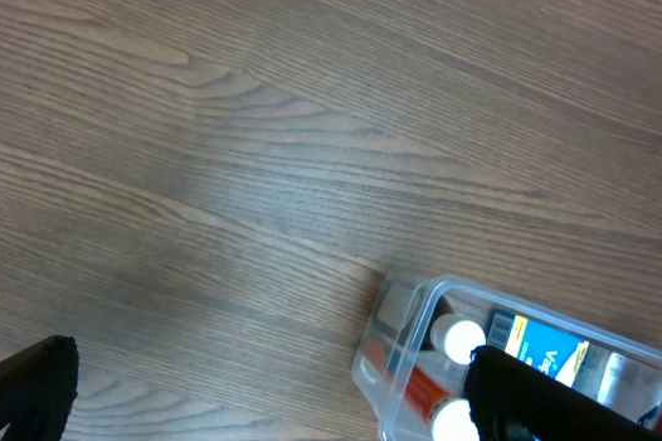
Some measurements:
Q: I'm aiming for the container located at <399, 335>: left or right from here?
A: right
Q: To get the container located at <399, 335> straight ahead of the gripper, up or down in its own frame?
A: down
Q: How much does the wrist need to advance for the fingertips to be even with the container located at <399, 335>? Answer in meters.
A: 0.175
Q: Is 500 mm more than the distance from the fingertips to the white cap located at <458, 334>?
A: yes
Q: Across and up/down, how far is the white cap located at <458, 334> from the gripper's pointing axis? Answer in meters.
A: 0.125 right, then 0.118 down
